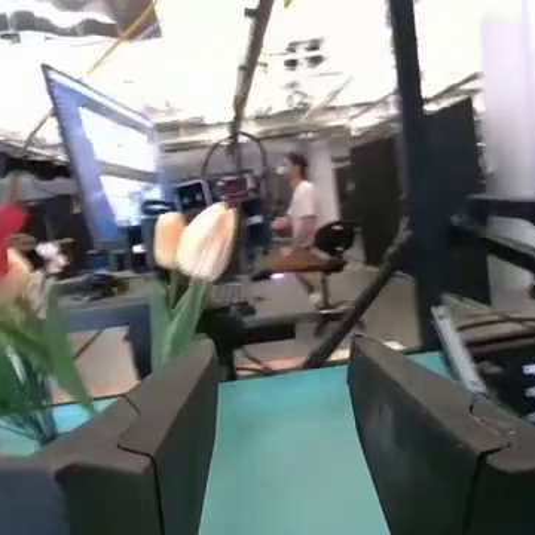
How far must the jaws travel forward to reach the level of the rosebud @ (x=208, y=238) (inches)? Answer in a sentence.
To be level with the rosebud @ (x=208, y=238), the gripper must still advance 7.1 in.
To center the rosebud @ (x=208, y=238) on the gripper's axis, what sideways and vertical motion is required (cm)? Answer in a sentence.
The alignment correction needed for the rosebud @ (x=208, y=238) in the gripper's own frame is 3.0 cm left and 2.4 cm down.
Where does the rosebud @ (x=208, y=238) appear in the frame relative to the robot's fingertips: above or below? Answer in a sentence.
In the frame, the rosebud @ (x=208, y=238) is above the robot's fingertips.
